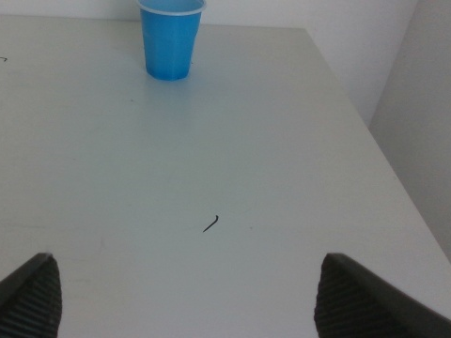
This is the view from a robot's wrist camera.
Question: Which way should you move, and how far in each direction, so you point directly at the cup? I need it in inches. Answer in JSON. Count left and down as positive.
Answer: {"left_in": 0.3, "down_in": -2.6}

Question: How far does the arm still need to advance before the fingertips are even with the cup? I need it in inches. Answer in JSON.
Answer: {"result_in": 13.3}

